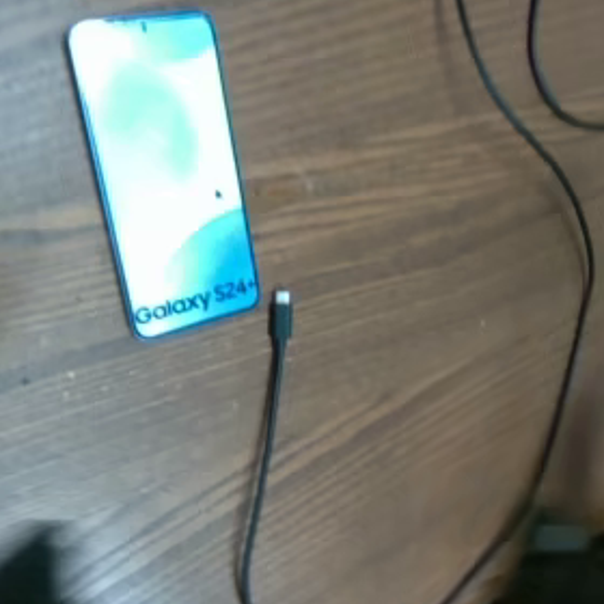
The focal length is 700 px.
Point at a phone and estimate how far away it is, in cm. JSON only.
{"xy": [145, 57], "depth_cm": 34.3}
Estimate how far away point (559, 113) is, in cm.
49.6
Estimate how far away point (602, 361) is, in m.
0.564
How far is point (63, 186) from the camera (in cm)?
34.2
